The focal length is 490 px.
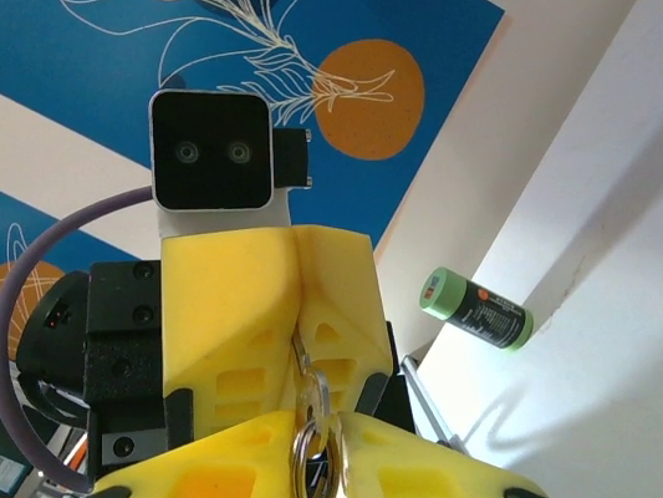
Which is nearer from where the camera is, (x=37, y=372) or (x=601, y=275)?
(x=37, y=372)

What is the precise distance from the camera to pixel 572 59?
704mm

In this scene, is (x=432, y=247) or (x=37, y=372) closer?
(x=37, y=372)

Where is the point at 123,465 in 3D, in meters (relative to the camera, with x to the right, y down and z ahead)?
(-0.062, 0.064, 0.140)

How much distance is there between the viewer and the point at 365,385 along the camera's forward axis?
0.108 meters

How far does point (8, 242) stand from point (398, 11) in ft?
2.121

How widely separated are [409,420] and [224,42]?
627mm

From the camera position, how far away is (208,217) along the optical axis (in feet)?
0.567

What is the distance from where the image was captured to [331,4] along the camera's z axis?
0.664m

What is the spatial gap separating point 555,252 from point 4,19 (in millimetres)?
752

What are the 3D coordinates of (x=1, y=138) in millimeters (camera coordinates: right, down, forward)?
(-463, -155, 665)

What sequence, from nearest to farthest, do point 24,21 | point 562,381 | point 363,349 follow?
point 363,349 < point 562,381 < point 24,21

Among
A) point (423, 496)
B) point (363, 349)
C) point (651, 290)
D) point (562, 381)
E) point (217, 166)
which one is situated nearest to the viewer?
point (423, 496)

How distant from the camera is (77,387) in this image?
209 millimetres

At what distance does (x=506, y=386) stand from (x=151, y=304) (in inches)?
17.26

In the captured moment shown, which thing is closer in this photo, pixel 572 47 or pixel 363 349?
pixel 363 349

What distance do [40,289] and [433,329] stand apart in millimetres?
601

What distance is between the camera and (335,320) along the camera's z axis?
0.090m

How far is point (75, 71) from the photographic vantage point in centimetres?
65.5

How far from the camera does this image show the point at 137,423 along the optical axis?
0.146 metres

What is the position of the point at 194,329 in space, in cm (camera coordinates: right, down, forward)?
(-2.6, 1.5, 9.2)

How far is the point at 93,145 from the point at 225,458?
705 millimetres

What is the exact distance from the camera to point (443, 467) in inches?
2.79
